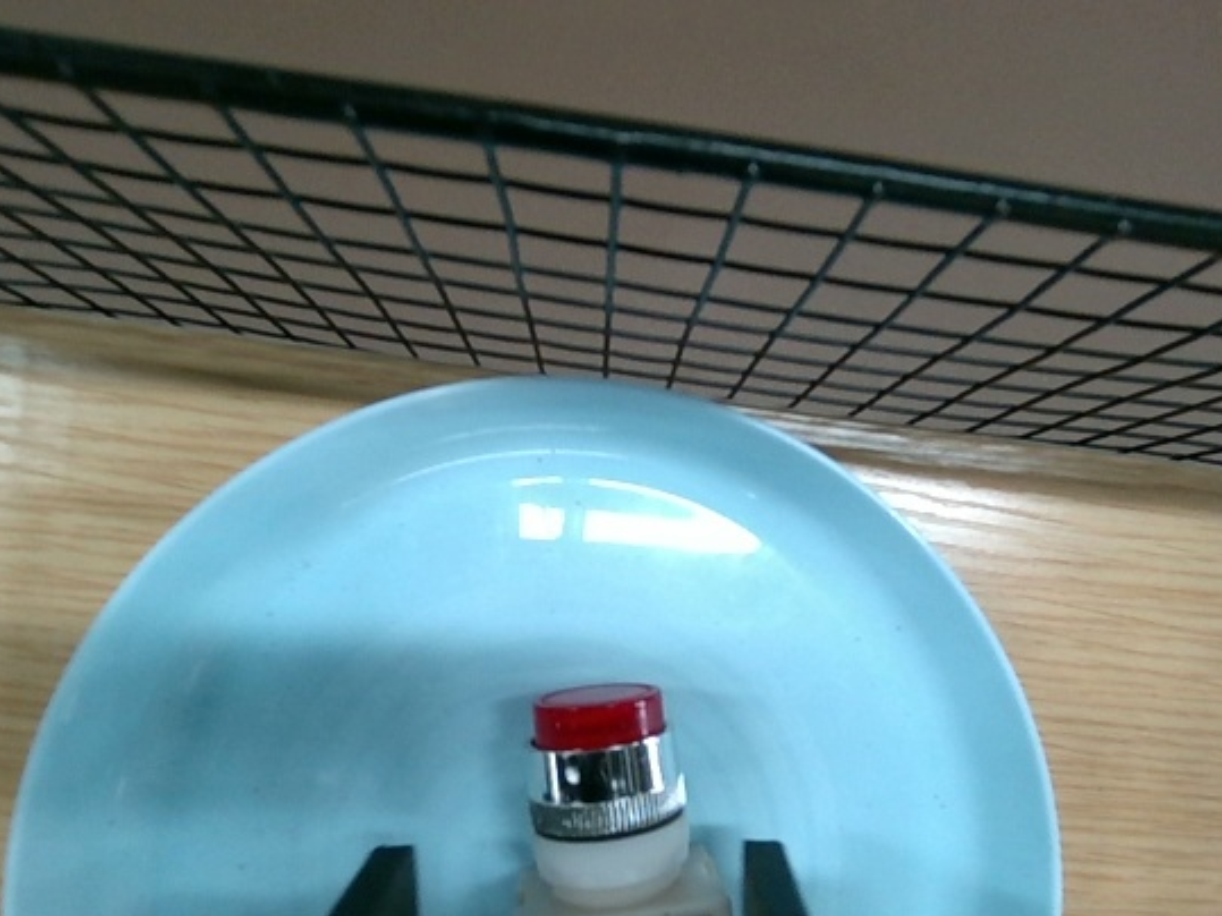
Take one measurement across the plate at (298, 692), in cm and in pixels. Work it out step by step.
Physical size ≈ 17.8 cm
Opposite edges: (12, 830), (990, 630)
Apparent size = √((990 - 12)² + (830 - 630)²) = 998 px
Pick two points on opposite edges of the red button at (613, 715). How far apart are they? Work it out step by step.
Physical size ≈ 2.3 cm
Opposite edges: (536, 722), (662, 711)
Apparent size = √((662 - 536)² + (722 - 711)²) = 126 px
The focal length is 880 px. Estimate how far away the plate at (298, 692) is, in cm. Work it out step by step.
Depth = focal length × physical size / apparent size = 880 × 17.8 / 998 = 15.7 cm
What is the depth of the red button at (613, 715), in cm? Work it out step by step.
Depth = focal length × physical size / apparent size = 880 × 2.3 / 126 = 16.1 cm
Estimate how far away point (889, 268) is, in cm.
26.4
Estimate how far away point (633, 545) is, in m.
0.172
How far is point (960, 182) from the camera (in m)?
0.086
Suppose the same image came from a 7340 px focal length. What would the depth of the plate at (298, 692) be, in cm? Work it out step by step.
Depth = focal length × physical size / apparent size = 7340 × 17.8 / 998 = 130.9 cm
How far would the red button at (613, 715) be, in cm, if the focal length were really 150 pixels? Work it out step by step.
Depth = focal length × physical size / apparent size = 150 × 2.3 / 126 = 2.7 cm
